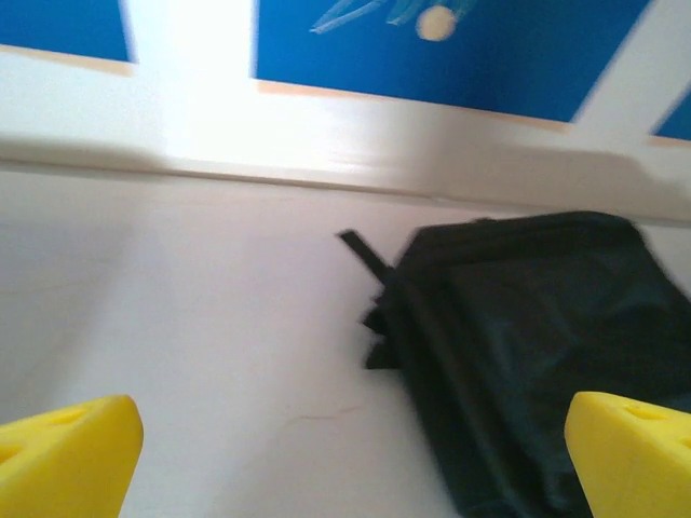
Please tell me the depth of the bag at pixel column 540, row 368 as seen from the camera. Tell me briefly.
Roughly 314 millimeters.
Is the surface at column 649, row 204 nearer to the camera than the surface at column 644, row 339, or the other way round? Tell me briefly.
The surface at column 644, row 339.
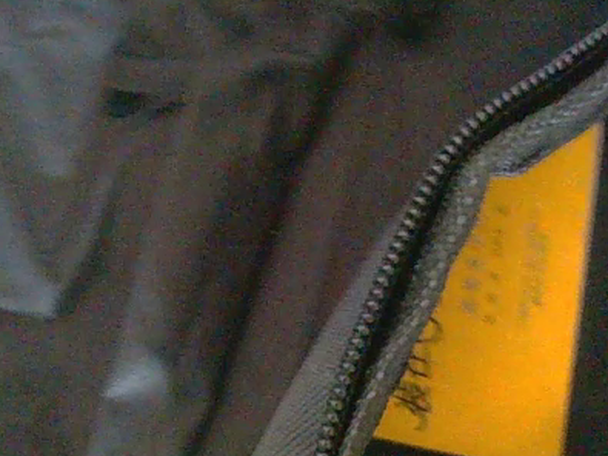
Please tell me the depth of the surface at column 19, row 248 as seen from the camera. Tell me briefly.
Roughly 255 millimeters.
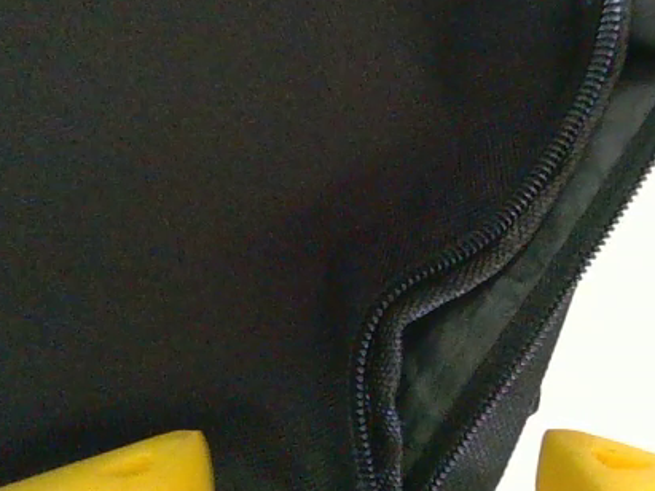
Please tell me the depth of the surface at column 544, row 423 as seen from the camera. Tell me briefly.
Roughly 191 millimeters.
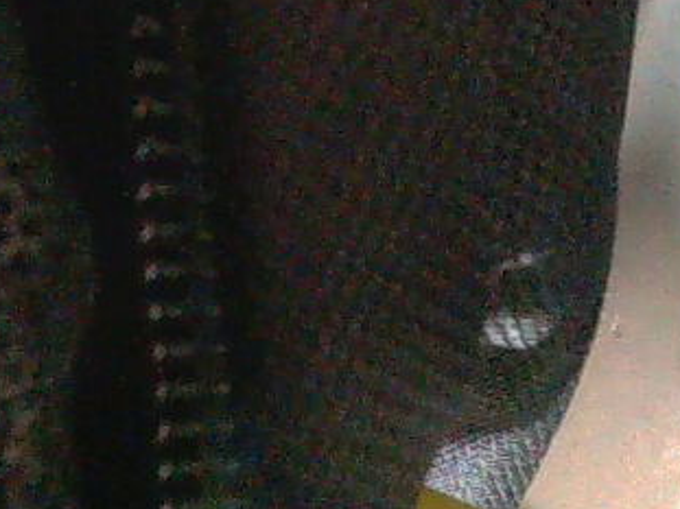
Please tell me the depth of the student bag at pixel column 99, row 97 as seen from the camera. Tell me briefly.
Roughly 53 millimeters.
